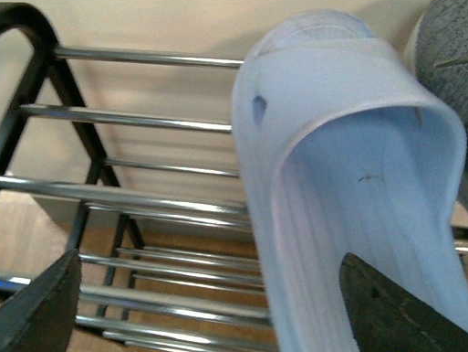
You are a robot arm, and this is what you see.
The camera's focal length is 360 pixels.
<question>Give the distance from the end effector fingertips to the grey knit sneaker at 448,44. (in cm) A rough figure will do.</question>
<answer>Around 18cm to the grey knit sneaker at 448,44.</answer>
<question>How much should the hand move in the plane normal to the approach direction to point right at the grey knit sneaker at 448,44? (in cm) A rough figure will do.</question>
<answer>It's 13cm right and 4cm up.</answer>
